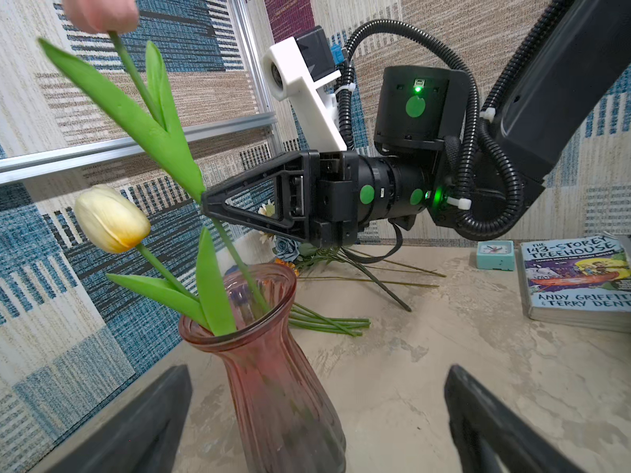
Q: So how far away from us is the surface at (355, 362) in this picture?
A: ~40.9 centimeters
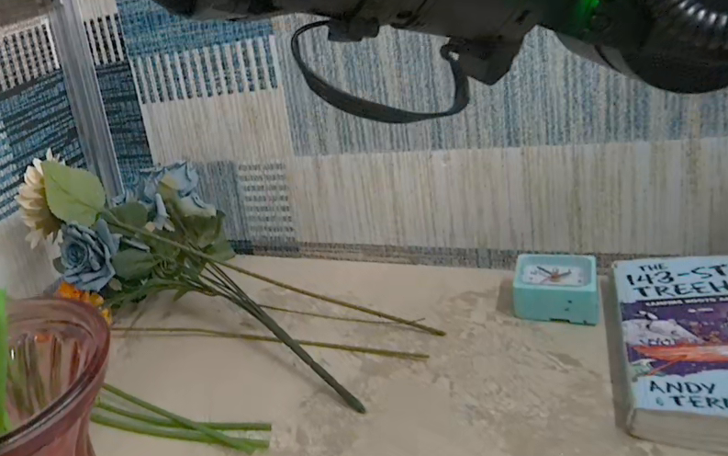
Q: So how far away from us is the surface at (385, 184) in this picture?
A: ~76.9 centimeters
